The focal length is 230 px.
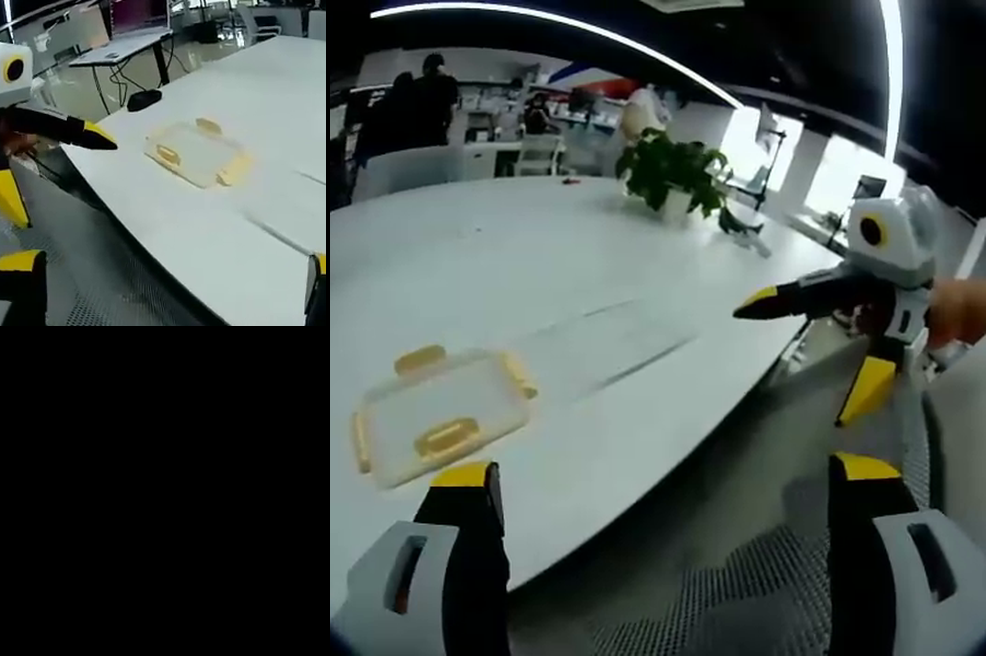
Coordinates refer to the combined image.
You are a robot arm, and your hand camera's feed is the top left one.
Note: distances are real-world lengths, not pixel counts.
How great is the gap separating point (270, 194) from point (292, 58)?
2.061ft

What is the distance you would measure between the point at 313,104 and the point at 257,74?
23.1 centimetres

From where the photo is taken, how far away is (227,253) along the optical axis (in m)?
0.238

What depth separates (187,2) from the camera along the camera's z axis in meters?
4.231

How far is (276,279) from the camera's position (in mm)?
195

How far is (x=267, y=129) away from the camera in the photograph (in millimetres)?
389

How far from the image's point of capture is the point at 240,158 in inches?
13.83

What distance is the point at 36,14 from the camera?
3875 millimetres

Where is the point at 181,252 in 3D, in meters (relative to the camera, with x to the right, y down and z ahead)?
(0.020, 0.105, 0.256)

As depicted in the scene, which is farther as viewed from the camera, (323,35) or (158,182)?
(323,35)

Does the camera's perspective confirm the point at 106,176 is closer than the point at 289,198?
No

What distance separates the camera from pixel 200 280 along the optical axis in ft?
0.728

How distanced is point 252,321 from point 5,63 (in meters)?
0.339

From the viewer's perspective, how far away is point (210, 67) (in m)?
0.732

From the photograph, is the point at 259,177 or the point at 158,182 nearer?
the point at 259,177

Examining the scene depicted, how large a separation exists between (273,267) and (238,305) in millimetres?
55

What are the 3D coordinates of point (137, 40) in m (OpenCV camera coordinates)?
(-0.095, -0.431, 0.727)
